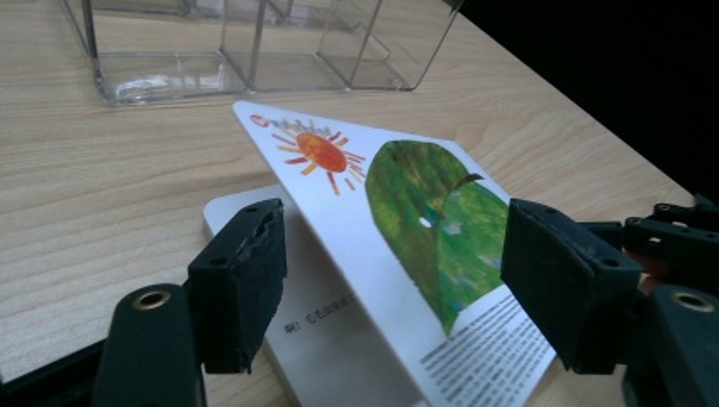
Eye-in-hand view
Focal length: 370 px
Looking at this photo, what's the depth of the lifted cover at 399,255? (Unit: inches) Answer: roughly 5.1 in
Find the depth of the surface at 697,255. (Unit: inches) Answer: roughly 7.5 in
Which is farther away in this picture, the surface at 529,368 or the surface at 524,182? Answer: the surface at 524,182
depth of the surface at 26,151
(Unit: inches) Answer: roughly 6.2 in
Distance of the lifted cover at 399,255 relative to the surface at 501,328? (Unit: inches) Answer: roughly 1.7 in
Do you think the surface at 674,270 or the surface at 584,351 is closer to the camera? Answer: the surface at 584,351
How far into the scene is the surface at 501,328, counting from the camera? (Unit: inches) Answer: roughly 5.0 in
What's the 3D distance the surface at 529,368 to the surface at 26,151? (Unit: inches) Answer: roughly 8.5 in
